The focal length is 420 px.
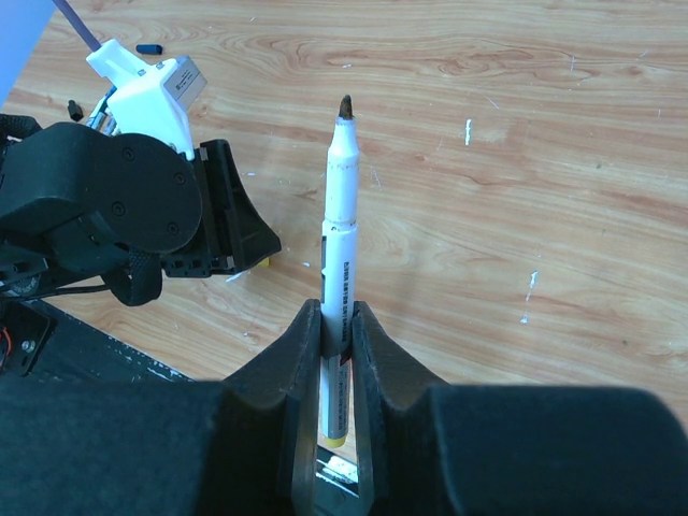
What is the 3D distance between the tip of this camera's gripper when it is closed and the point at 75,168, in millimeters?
114

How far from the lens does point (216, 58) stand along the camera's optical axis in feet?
1.689

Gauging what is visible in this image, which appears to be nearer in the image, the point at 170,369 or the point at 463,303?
the point at 463,303

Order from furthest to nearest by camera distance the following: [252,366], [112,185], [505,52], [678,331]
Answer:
[505,52]
[678,331]
[112,185]
[252,366]

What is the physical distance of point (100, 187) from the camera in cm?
17.2

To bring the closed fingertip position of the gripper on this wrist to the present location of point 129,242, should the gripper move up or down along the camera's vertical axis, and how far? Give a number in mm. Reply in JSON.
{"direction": "up", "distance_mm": 25}

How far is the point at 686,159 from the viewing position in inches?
11.96

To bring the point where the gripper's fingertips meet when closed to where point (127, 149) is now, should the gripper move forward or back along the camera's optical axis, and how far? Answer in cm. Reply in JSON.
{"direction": "forward", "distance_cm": 3.5}

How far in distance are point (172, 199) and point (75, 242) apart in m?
0.048

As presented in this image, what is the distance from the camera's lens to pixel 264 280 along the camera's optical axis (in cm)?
39.7

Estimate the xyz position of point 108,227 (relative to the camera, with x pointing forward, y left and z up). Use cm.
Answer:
(17.4, 9.8, 1.2)

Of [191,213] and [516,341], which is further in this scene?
[516,341]

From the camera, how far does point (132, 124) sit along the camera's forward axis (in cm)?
28.5

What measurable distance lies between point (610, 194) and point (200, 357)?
37.7 centimetres

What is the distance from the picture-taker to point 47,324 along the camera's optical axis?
0.468 m

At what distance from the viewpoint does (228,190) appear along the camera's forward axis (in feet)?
1.013

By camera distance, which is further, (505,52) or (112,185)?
(505,52)

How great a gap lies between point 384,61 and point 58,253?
0.348m

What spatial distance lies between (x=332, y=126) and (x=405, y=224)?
0.135m

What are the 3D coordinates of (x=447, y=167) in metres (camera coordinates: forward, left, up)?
(0.367, -0.094, 0.077)

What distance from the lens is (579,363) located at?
28.9 centimetres

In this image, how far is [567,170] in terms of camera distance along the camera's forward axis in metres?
0.331

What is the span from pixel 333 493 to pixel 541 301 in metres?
0.216

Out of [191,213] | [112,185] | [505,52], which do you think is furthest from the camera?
[505,52]

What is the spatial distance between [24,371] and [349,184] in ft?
1.715

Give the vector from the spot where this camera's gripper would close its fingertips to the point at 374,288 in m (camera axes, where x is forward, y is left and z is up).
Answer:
(0.208, -0.035, -0.009)

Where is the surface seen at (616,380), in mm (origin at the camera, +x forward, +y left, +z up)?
(279, -186, -84)
